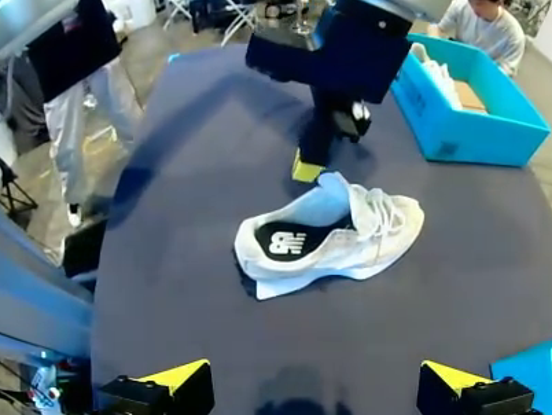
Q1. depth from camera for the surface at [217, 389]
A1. 33.4 centimetres

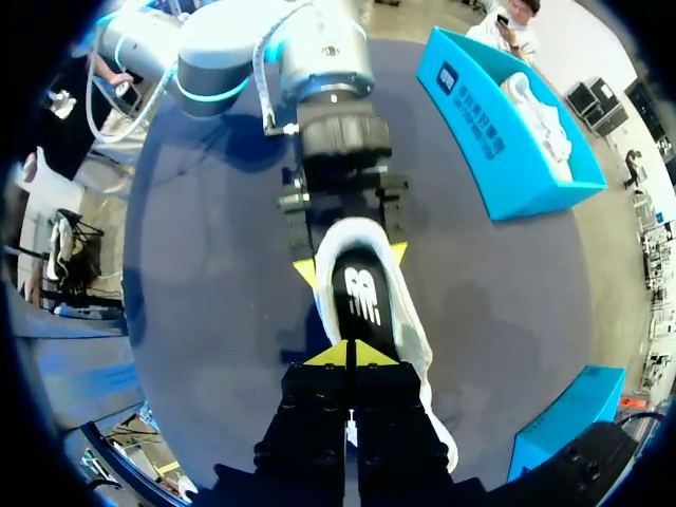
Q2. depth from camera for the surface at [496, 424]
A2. 23.8 centimetres

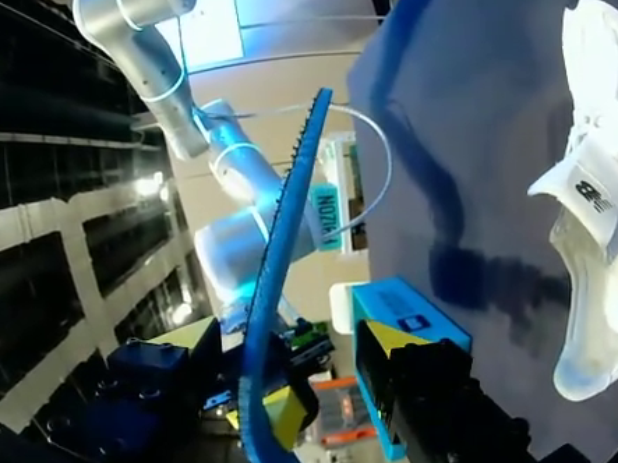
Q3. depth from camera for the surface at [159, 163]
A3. 674.5 centimetres

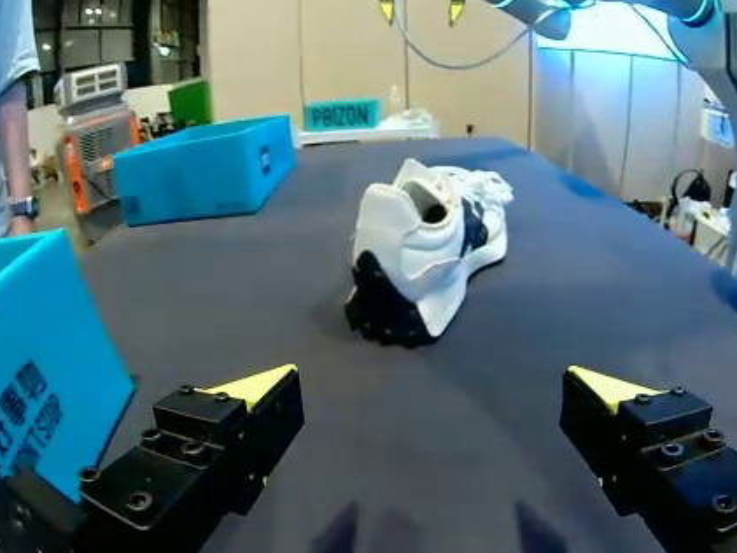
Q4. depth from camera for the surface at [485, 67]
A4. 200.3 centimetres

